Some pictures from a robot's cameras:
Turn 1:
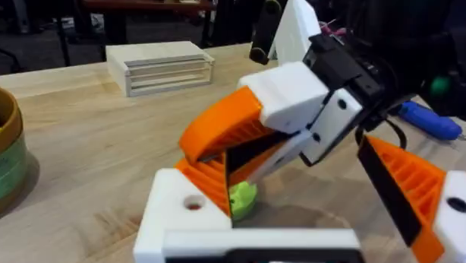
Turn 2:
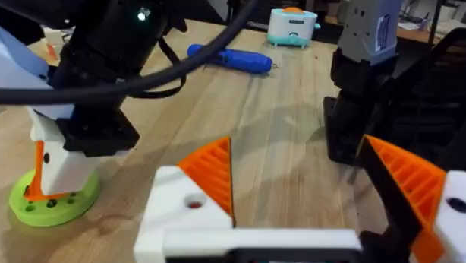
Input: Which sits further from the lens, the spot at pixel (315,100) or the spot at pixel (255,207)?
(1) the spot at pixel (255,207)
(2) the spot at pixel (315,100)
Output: (2) the spot at pixel (315,100)
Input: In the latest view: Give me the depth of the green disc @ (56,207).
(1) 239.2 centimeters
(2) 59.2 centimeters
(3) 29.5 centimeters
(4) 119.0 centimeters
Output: (3) 29.5 centimeters
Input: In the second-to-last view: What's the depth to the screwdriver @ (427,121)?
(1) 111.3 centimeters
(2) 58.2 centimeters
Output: (2) 58.2 centimeters
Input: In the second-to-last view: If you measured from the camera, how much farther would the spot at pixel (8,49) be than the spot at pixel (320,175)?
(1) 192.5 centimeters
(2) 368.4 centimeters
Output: (1) 192.5 centimeters
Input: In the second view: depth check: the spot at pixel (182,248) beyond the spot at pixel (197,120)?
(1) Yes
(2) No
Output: (2) No
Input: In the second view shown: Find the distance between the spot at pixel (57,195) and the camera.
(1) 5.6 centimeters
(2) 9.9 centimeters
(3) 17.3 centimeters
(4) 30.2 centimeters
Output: (4) 30.2 centimeters
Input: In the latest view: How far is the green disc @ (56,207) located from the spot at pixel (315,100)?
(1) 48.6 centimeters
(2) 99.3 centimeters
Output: (1) 48.6 centimeters
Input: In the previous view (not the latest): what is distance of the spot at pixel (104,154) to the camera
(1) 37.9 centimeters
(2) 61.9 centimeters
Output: (1) 37.9 centimeters
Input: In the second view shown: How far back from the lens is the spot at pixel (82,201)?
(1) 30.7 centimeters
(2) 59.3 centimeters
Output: (1) 30.7 centimeters
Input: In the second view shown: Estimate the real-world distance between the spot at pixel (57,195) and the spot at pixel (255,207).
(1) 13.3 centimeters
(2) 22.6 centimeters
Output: (2) 22.6 centimeters
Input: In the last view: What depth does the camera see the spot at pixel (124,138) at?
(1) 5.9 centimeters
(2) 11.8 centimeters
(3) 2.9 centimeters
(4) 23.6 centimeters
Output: (4) 23.6 centimeters
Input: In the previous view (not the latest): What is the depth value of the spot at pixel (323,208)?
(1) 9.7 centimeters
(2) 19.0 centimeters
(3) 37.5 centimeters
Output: (3) 37.5 centimeters
